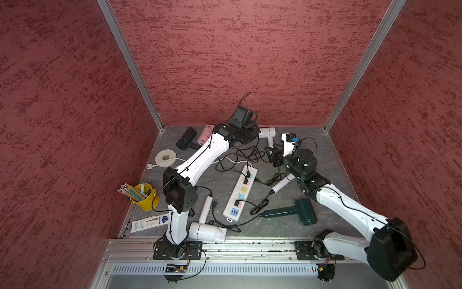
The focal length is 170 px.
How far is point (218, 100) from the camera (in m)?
1.08
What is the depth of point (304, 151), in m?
0.62
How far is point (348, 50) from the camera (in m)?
0.87
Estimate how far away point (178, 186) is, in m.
0.48
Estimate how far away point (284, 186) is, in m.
0.92
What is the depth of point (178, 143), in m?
1.07
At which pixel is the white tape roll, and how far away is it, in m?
(163, 155), 1.072 m
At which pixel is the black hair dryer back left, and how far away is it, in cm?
(183, 142), 107.4 cm
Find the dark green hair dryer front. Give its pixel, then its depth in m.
(303, 206), 0.835 m
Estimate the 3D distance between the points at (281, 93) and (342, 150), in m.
0.54
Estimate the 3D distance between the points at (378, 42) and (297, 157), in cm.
72.2
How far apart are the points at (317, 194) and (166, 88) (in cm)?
96.0
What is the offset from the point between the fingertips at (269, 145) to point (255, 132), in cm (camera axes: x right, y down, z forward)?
-6.6, -5.6, -5.8
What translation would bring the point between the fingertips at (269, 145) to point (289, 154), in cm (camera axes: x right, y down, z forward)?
6.3, 3.3, -8.9
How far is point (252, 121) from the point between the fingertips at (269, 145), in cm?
14.0
